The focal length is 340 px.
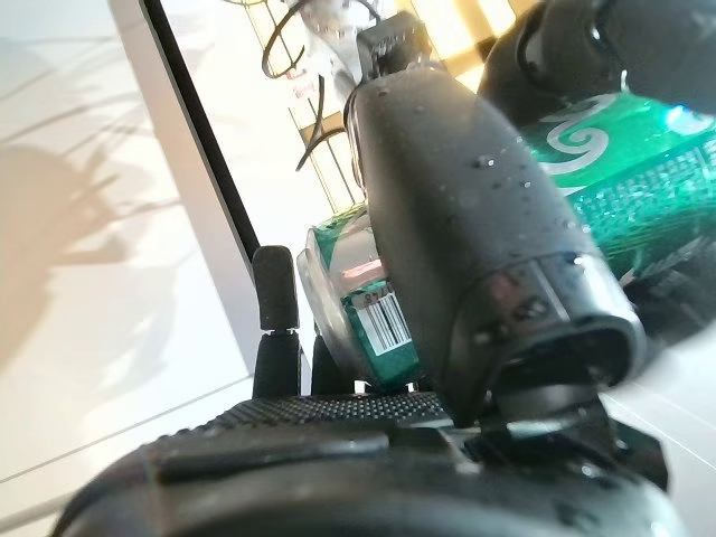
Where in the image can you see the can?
(627,168)

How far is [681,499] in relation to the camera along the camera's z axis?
306 mm

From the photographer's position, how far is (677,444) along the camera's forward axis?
1.006 ft
